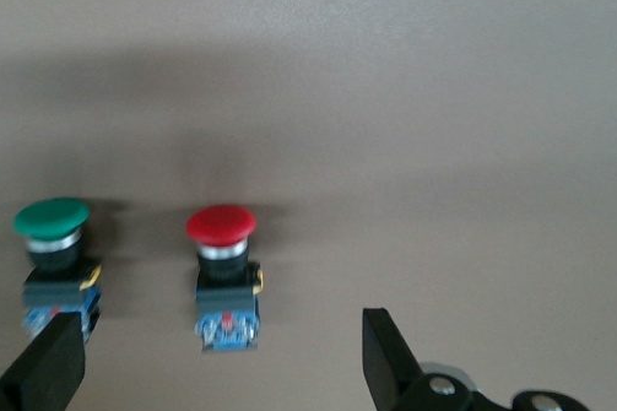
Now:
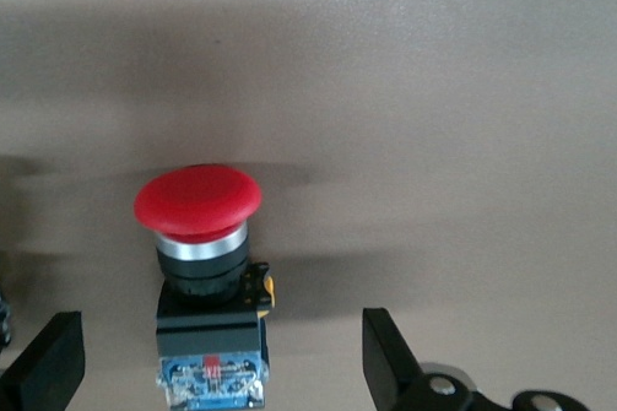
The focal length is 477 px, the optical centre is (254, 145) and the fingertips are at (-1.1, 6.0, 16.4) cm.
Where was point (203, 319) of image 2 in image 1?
[222, 292]
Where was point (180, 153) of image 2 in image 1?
[210, 198]
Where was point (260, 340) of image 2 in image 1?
[255, 307]
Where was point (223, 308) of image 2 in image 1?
[234, 285]
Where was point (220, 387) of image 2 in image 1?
[231, 334]
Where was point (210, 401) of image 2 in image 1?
[225, 344]
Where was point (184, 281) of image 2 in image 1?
[212, 271]
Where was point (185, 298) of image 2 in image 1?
[213, 280]
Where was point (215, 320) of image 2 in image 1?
[229, 293]
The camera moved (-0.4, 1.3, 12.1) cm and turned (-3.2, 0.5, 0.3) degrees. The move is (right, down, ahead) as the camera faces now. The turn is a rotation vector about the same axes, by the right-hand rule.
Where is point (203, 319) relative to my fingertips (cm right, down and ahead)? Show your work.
Match in image 1: (222, 292)
Lens distortion: small
Corrected for the turn = (222, 292) rotated by (3.2, -0.5, -0.3) degrees = (219, 264)
Parallax in y = 264 - 319 = -55 px
Pixels from centre = 264 - 145 = 119 px
Depth = (focal length * move down - pixels from centre * move ahead) / parallax = (477 * 1.3 - 119 * 12.1) / (-55) = (620.1 - 1439.9) / (-55) = -819.8 / (-55) = 14.9 cm
Right of the camera = (x - centre x) * depth / focal length = (203 - 254) * 14.9 / 477 = -1.6 cm
Down from the camera = (y - centre y) * depth / focal length = (319 - 145) * 14.9 / 477 = 5.4 cm
Offset = (right, down, depth) - fingertips = (-1.6, 5.4, 14.9) - (-1.1, 6.0, 16.4) = (-0.5, -0.6, -1.5) cm
If I closed now, would that point be between the fingertips? yes
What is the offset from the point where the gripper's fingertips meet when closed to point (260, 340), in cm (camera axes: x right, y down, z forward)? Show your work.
Match in image 1: (255, 307)
Lens distortion: small
Corrected for the turn = (255, 307) rotated by (3.2, -0.5, -0.3) degrees = (252, 278)
Parallax in y = 278 - 340 = -62 px
Pixels from centre = 278 - 145 = 133 px
Depth = (focal length * move down - pixels from centre * move ahead) / parallax = (477 * 1.3 - 133 * 12.1) / (-62) = (620.1 - 1609.3) / (-62) = -989.2 / (-62) = 16.0 cm
Right of the camera = (x - centre x) * depth / focal length = (260 - 254) * 16.0 / 477 = 0.2 cm
Down from the camera = (y - centre y) * depth / focal length = (340 - 145) * 16.0 / 477 = 6.5 cm
Offset = (right, down, depth) - fingertips = (0.2, 6.5, 16.0) - (-1.1, 6.0, 16.4) = (1.3, 0.5, -0.4) cm
If I closed now, would that point be between the fingertips? yes
